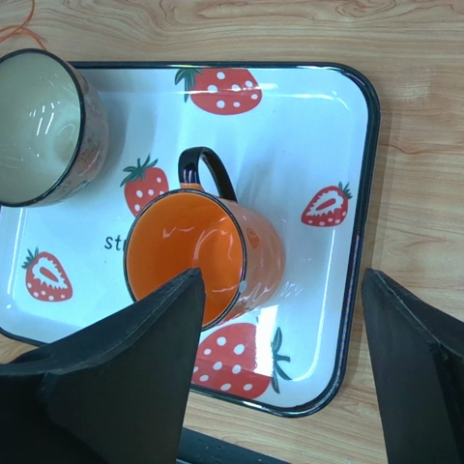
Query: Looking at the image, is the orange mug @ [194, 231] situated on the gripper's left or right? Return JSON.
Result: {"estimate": "left"}
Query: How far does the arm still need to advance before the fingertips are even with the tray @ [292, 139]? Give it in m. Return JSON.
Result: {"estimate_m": 0.185}
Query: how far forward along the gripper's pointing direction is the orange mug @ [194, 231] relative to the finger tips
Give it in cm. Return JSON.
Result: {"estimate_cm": 12.3}
